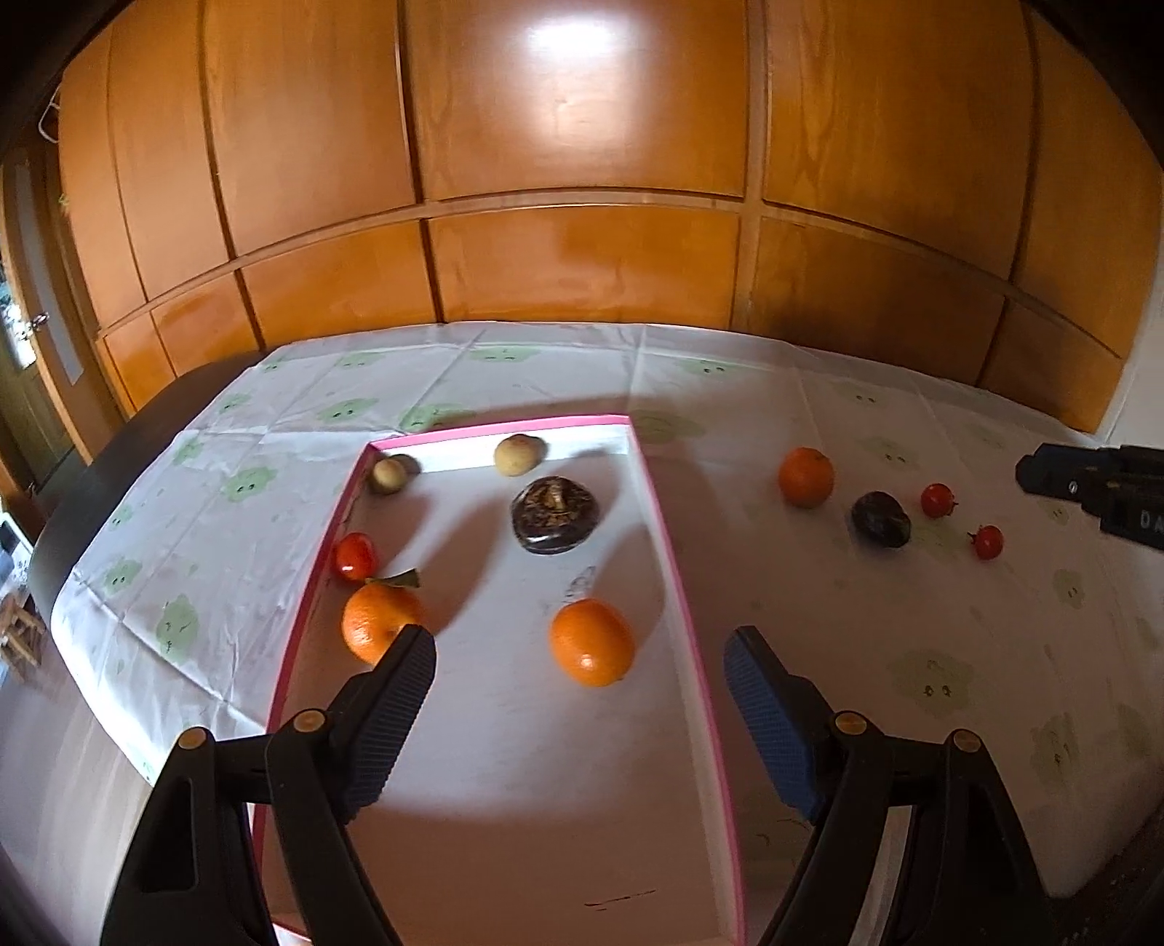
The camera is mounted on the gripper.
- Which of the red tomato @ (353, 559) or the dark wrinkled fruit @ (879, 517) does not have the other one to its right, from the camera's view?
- The dark wrinkled fruit
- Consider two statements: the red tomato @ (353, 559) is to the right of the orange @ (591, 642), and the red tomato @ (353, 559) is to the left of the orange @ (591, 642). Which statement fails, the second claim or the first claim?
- The first claim
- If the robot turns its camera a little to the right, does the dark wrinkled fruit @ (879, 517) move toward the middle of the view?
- Yes
